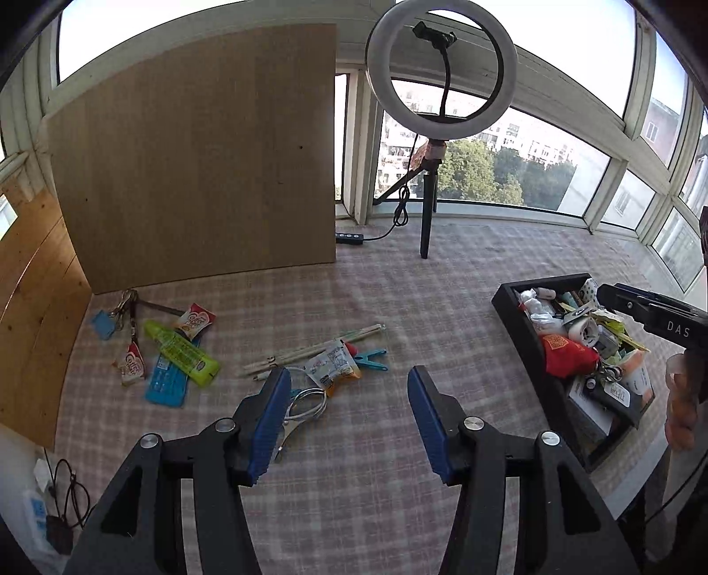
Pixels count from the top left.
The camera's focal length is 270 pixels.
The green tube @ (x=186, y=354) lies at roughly 335 mm from the camera.
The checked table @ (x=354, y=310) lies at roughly 416 mm from the camera.
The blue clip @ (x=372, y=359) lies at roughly 363 mm from the camera.
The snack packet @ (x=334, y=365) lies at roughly 331 mm from the camera.
